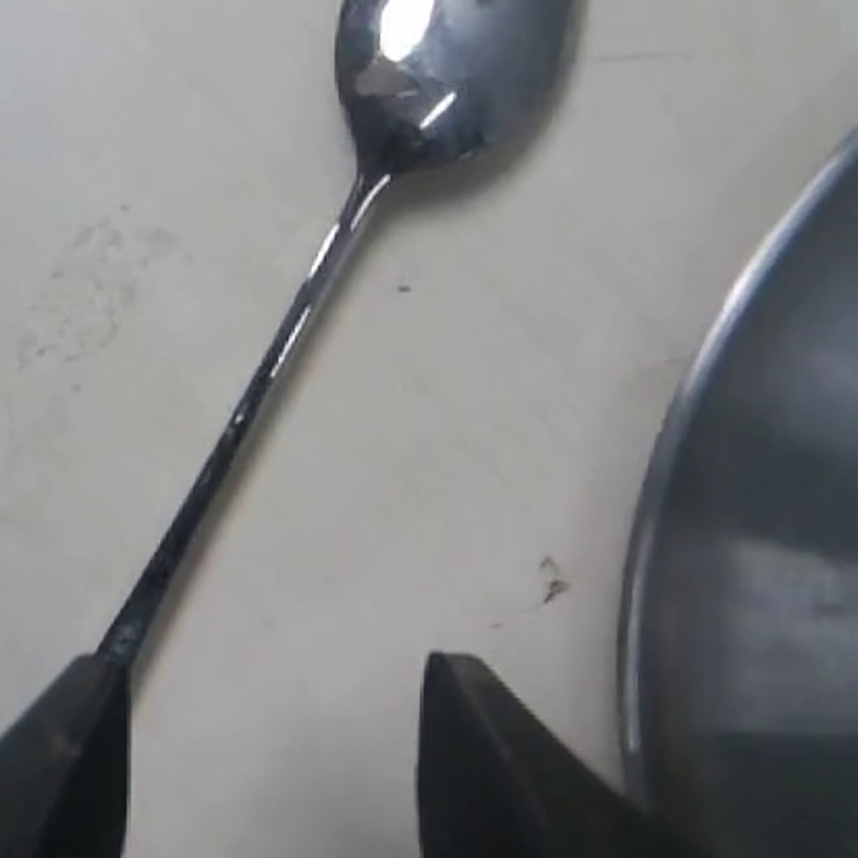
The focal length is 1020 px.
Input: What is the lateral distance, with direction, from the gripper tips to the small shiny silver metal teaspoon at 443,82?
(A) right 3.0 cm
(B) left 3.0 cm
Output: A
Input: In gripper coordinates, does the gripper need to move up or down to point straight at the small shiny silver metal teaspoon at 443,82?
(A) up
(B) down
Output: A
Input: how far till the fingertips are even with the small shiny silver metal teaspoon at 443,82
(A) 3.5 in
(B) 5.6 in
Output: A
